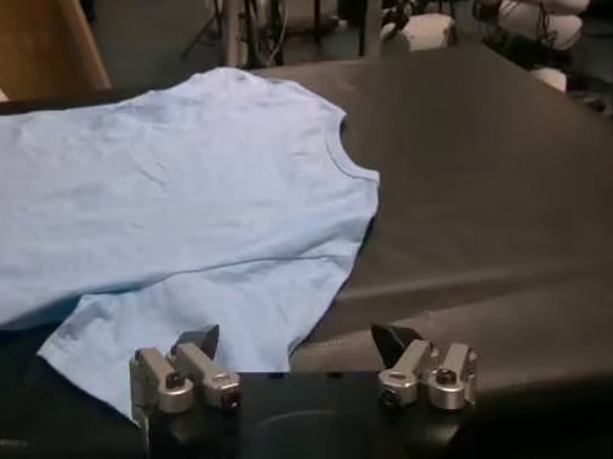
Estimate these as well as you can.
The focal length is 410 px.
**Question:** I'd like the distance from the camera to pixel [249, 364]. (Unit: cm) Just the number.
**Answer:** 25.7

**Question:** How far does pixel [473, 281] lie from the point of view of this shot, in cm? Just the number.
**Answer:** 31.0

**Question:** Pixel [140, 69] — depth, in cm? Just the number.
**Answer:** 301.7

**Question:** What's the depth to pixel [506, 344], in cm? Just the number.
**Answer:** 26.8

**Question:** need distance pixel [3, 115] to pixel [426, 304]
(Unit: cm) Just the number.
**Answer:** 63.0

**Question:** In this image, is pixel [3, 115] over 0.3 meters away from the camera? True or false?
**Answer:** True

